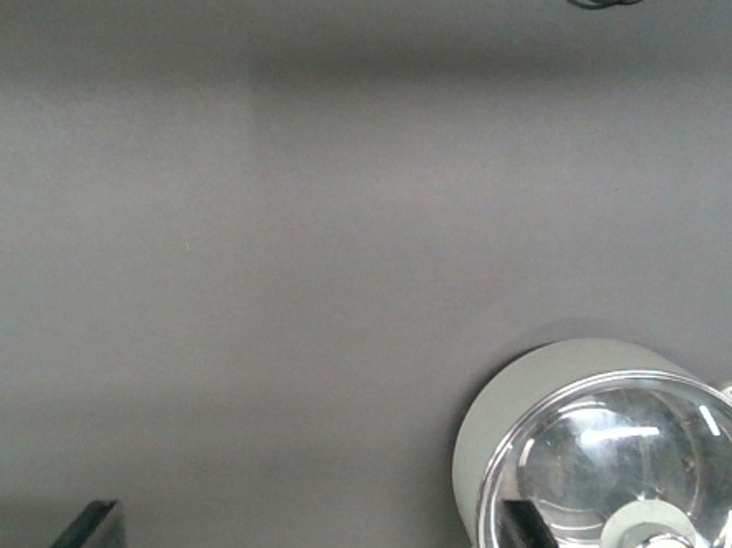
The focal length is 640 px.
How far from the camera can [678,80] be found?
0.597 meters

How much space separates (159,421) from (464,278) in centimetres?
32.4

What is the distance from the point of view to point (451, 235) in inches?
23.77

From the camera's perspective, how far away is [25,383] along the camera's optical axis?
605 millimetres

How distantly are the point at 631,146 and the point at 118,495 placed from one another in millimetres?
594

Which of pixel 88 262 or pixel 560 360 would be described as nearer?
pixel 560 360

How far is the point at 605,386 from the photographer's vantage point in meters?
0.490

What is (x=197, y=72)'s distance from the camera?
0.588 meters

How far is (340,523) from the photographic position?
2.042 ft

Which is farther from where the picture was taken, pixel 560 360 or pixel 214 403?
pixel 214 403

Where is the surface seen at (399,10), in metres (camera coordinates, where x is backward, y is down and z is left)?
(-0.588, -0.237, -0.030)

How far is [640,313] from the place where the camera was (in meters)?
0.612

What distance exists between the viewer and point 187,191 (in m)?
0.595

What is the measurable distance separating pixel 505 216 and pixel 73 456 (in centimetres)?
47.8

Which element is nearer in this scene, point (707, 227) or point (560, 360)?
point (560, 360)

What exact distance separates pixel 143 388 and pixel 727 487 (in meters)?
0.529

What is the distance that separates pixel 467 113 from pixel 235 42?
0.726 feet

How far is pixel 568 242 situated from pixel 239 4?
37.3cm

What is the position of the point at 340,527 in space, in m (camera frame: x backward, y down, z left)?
(-0.622, 0.250, 0.026)

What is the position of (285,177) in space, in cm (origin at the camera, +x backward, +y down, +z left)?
(-59.7, -8.9, 7.5)

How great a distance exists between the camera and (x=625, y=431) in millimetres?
569
